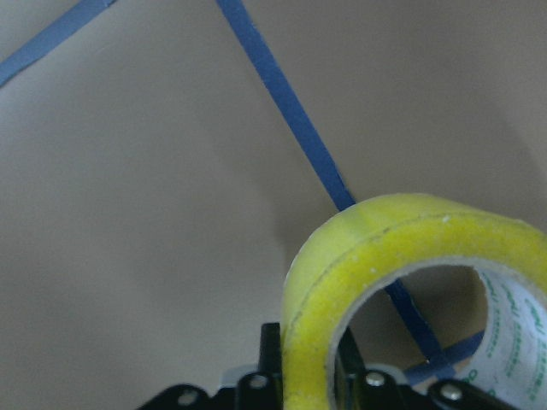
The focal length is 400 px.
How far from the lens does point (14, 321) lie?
0.219m

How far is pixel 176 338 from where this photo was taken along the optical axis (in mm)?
212

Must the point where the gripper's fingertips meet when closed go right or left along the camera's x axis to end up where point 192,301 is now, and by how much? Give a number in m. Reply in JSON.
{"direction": "left", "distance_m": 0.055}

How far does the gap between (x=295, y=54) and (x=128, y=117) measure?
3.37 inches

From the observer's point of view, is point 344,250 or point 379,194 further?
point 379,194

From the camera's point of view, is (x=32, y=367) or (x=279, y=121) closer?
(x=279, y=121)

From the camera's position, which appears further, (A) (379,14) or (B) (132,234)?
(B) (132,234)

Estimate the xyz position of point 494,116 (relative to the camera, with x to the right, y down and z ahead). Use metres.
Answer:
(0.099, -0.040, 0.180)

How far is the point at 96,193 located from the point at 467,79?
0.185m

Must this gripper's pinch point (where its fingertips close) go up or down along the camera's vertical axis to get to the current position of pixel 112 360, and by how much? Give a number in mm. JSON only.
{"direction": "down", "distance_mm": 28}

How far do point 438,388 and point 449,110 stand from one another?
0.398ft

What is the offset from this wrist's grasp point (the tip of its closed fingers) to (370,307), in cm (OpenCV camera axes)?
(3.6, -0.6, 3.9)

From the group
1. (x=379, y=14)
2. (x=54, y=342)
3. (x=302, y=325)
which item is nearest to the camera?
(x=302, y=325)

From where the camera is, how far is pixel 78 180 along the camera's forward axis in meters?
0.201

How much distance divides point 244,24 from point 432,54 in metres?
0.086

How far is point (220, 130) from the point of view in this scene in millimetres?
191

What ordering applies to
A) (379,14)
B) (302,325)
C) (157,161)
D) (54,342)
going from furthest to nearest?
(54,342) → (157,161) → (379,14) → (302,325)

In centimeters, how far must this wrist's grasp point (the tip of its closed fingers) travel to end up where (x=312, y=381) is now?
2.8

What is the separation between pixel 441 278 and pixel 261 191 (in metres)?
0.097

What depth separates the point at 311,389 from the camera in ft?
0.432

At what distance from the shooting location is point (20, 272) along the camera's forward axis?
0.699 ft

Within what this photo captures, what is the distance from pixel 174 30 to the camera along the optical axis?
0.605ft

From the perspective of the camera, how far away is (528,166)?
182 mm

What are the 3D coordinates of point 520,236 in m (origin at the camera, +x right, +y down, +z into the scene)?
(0.080, 0.010, 0.130)

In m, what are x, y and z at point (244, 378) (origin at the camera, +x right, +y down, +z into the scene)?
(-0.009, 0.049, 0.112)

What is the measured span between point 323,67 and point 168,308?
14.4cm

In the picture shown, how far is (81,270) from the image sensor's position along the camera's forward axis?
0.210m
